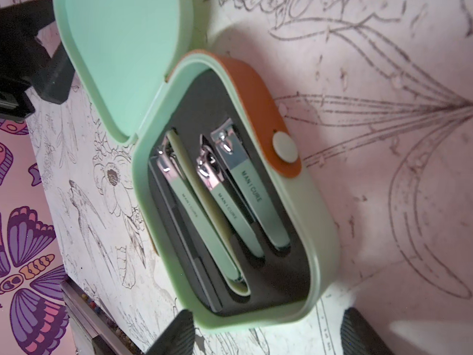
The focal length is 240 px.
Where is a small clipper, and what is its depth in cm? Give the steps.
Pixel: (228, 144)
Opposite edges: (220, 127), (281, 248)
Size in the image = sqrt((281 - 220)^2 + (248 - 127)^2) = 136 px
Physical size: about 5.3 cm
Distance from the camera = focal length * physical size / size in the image = 240 * 5.3 / 136 = 9.4 cm
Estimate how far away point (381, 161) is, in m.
0.079
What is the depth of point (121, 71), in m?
0.148
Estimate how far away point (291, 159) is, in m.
0.089
